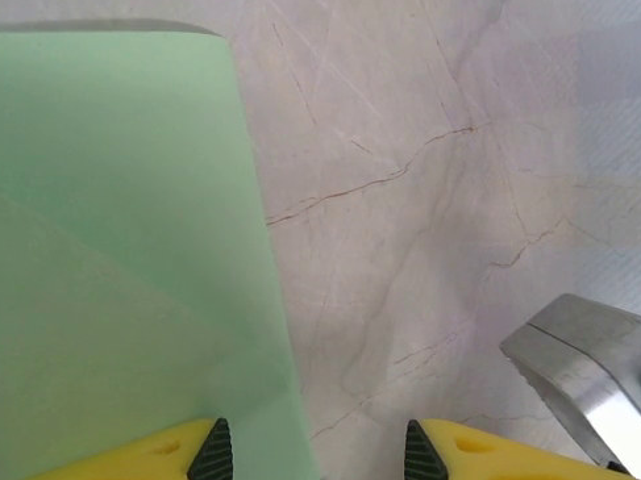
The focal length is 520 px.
<question>Taking the spot at (399, 207) as the reference, how far behind it is the spot at (600, 96) in depth (m)? Digits only.</question>
<answer>0.107</answer>
<question>Tell me how far into the scene the spot at (241, 61) sits, measured from the camera. Report lengths in m. Digits only.</question>
<answer>0.099</answer>
<question>Depth of the spot at (195, 435) from the viewer (m)? Digits only.</question>
<answer>0.080</answer>
<question>Let me know whether the spot at (350, 392) is farther from the camera than 0.18 meters.</question>
<answer>No</answer>
